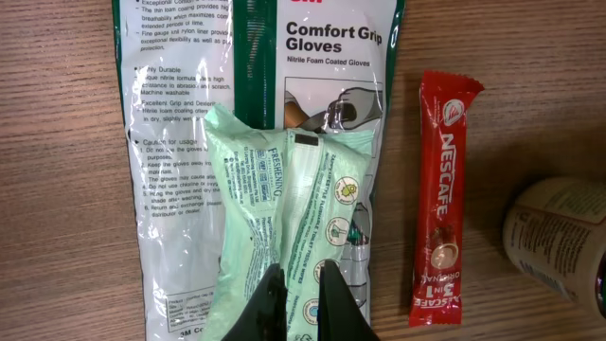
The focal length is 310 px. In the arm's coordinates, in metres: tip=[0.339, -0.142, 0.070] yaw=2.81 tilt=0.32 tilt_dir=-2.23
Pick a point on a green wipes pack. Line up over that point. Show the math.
Green wipes pack: pixel (283, 208)
Going straight down, the gripper lands at: (291, 234)
Offset right in the image ≈ -0.003 m
Offset up in the image ≈ 0.013 m
Image right, in the arm's axes = (cos(yaw), sin(yaw)) = (cos(2.81), sin(2.81)) = (-0.946, 0.326)
Image up, in the arm's axes = (-sin(yaw), cos(yaw)) = (-0.326, -0.946)
Move = offset right · image right + offset up · image up = -0.003 · (-0.946, 0.326) + 0.013 · (-0.326, -0.946) = (-0.001, -0.013) m
Goal = tip + move = (0.339, -0.142) + (-0.001, -0.013) = (0.338, -0.155) m
Length of the move = √((-0.001)² + (-0.013)²) = 0.013 m
Lined up already (within 0.02 m)? 0.013 < 0.02, so yes
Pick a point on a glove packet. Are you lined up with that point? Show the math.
Glove packet: pixel (180, 113)
Going straight down, the gripper lands at: (291, 234)
Offset right in the image ≈ -0.053 m
Offset up in the image ≈ 0.053 m
Image right, in the arm's axes = (cos(yaw), sin(yaw)) = (cos(2.81), sin(2.81)) = (-0.946, 0.326)
Image up, in the arm's axes = (-sin(yaw), cos(yaw)) = (-0.326, -0.946)
Move = offset right · image right + offset up · image up = -0.053 · (-0.946, 0.326) + 0.053 · (-0.326, -0.946) = (0.033, -0.067) m
Goal = tip + move = (0.339, -0.142) + (0.033, -0.067) = (0.372, -0.209) m
Length of the move = √(0.033² + (-0.067)²) = 0.075 m
Lined up (within 0.02 m)? 0.075 ≥ 0.02, so no
